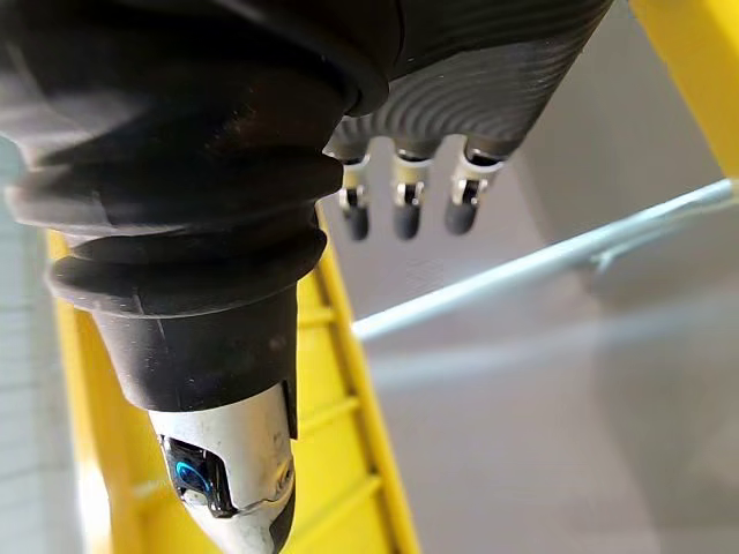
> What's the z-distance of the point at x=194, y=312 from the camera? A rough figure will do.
Approx. 6 cm
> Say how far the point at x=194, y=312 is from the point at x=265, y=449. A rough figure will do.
Approx. 4 cm
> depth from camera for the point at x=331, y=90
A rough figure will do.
Approx. 6 cm
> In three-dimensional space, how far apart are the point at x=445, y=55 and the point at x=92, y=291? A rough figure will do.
Approx. 8 cm
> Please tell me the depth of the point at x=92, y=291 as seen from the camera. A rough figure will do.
Approx. 6 cm
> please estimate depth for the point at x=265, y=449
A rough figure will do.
Approx. 8 cm
